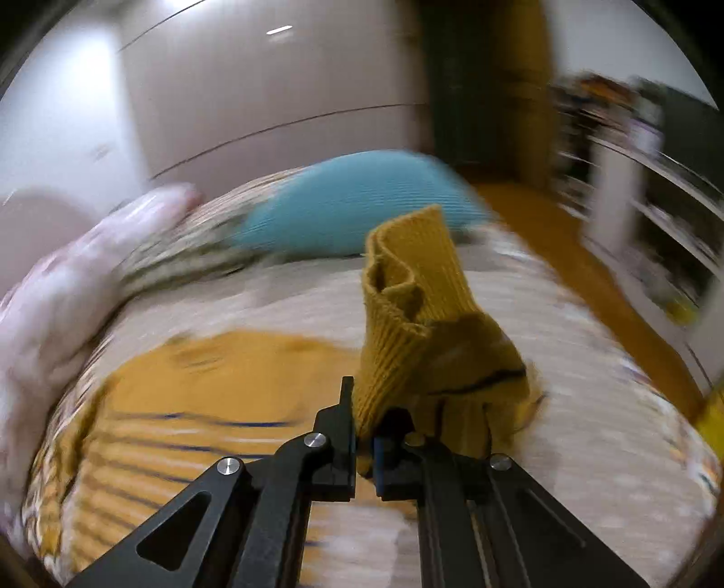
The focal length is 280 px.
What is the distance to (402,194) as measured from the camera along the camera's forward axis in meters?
0.424

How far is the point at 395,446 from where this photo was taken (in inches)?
3.12

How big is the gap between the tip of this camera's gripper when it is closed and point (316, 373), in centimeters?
17.5

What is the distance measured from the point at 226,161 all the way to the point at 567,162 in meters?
2.672

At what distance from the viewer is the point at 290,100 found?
1.472 metres

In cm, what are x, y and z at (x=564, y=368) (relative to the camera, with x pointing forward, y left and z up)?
(25.1, -24.0, -6.6)

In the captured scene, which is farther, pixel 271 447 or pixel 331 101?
pixel 331 101

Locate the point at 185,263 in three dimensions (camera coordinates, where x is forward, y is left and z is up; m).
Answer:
(0.507, 0.368, 0.102)

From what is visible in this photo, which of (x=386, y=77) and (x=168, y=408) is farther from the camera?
(x=386, y=77)

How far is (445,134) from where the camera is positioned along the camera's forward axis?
7.777 feet

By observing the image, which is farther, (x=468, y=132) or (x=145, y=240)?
(x=468, y=132)

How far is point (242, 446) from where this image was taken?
22.8 centimetres

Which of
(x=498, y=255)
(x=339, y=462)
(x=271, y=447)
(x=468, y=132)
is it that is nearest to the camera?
(x=339, y=462)

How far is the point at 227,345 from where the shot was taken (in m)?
0.352

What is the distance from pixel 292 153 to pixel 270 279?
5.515 ft

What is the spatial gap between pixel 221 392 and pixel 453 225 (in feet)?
1.365

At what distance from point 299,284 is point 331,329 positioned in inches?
5.11

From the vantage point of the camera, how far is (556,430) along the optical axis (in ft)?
0.675

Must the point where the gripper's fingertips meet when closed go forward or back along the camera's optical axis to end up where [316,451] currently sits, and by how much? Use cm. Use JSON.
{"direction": "back", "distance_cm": 5.5}

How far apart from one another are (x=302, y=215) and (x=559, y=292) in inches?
17.02

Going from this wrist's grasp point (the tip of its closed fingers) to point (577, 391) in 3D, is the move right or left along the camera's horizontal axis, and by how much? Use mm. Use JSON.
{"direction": "right", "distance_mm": 242}

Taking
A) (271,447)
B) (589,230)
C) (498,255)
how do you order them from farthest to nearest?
1. (589,230)
2. (498,255)
3. (271,447)

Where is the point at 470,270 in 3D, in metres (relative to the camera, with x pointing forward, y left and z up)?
(0.405, -0.177, 0.065)

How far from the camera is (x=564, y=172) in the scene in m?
1.569

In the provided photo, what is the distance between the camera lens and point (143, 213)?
74.1 cm

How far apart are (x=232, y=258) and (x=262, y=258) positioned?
0.075 meters

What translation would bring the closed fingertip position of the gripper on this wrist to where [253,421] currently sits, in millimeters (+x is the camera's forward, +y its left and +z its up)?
(124, 107, -75)
